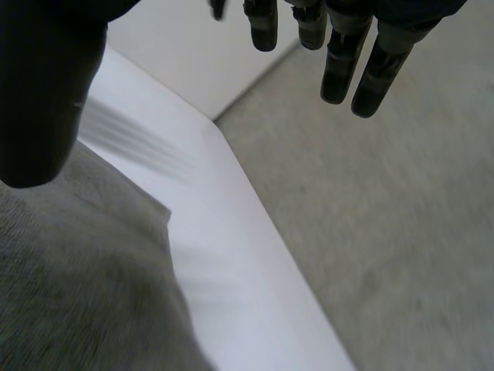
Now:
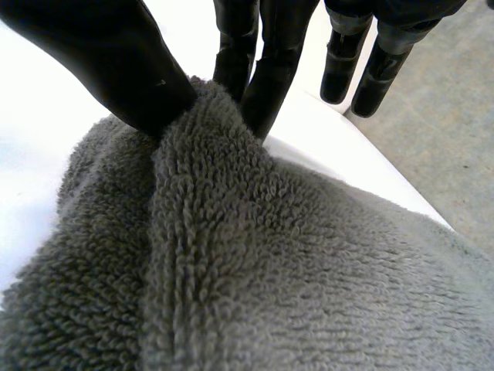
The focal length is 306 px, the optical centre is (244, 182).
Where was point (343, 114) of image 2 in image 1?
[214, 120]
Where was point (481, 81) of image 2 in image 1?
[323, 115]
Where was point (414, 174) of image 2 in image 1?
[264, 190]
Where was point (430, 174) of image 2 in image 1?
[275, 191]
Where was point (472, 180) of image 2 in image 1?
[304, 202]
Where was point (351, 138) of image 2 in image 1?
[208, 149]
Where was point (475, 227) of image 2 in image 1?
[301, 244]
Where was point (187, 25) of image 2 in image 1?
out of view
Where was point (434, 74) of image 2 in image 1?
[292, 100]
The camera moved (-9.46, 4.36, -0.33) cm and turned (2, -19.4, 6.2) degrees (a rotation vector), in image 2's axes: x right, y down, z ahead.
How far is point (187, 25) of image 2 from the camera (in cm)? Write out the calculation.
Match in image 1: out of view, so can't triangulate
Depth ≈ 58.0 cm
